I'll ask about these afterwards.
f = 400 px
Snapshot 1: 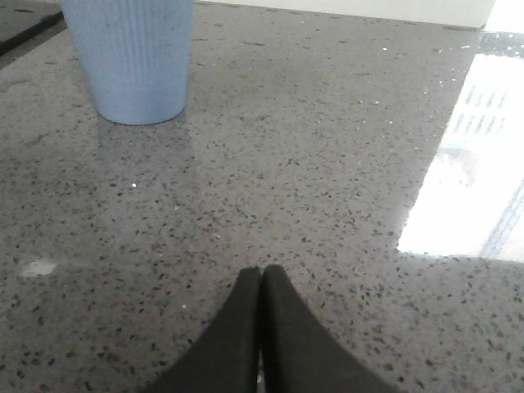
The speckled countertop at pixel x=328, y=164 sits 9.2 inches from the camera.
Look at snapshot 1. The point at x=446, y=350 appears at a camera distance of 5.7 inches.
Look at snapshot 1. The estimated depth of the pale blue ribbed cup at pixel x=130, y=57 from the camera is 8.5 inches.
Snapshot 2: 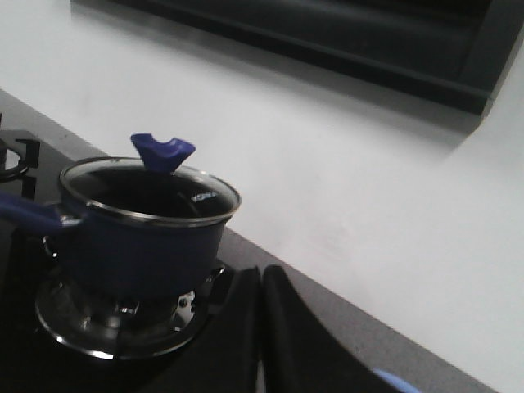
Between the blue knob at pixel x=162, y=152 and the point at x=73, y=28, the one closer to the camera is the blue knob at pixel x=162, y=152.
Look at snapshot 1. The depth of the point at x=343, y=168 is 9.1 inches.
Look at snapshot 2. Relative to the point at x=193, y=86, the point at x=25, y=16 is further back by 10.6 inches.
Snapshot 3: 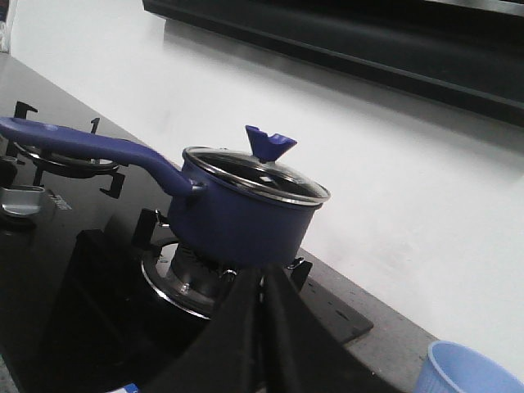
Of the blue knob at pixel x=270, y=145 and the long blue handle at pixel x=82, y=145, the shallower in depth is the long blue handle.
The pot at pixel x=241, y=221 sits 15.4 inches from the camera.
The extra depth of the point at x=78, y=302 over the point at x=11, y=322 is 2.0 inches.
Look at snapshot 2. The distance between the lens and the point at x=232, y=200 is 16.3 inches.
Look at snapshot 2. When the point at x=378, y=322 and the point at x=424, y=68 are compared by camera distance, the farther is the point at x=378, y=322.
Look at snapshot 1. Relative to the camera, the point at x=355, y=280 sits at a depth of 6.5 inches.
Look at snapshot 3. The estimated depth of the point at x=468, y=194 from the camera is 22.3 inches.
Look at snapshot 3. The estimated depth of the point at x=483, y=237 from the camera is 21.8 inches.
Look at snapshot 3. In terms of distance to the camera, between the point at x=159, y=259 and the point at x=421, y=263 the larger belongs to the point at x=421, y=263.
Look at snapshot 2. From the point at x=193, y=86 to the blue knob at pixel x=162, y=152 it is 13.8 inches.
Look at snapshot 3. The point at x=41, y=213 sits 19.6 inches from the camera.
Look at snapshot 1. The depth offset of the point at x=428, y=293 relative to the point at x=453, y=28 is -13.1 inches.
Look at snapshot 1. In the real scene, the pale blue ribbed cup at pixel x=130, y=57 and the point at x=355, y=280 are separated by 6.4 inches, point to point.
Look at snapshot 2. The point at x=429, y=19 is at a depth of 18.1 inches.
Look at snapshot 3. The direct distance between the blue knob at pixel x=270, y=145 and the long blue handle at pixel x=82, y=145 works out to 8.4 inches.
